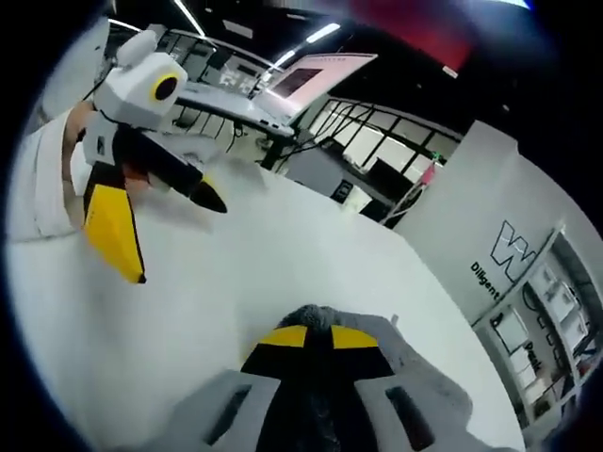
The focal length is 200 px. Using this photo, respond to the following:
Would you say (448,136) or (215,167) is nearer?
(215,167)

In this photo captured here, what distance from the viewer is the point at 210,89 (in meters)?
0.336

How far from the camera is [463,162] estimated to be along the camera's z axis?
1941mm

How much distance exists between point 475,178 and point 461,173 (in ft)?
0.695

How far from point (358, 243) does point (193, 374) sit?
0.443 metres

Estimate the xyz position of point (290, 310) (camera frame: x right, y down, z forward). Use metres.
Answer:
(-0.024, 0.082, 0.204)

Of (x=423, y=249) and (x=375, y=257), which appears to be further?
(x=423, y=249)

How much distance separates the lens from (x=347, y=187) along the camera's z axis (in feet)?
7.053

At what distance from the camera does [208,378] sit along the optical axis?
0.329ft

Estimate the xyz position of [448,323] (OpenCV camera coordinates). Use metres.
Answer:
(0.392, 0.257, 0.437)

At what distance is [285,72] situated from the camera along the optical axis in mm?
475

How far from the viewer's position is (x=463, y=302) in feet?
5.764

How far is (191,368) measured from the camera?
9.8 cm

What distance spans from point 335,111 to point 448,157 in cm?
432.9

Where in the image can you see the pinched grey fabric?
(318,318)

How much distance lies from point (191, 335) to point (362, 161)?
190.38 inches

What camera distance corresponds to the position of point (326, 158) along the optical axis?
2.310m

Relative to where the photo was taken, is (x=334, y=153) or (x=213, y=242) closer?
(x=213, y=242)
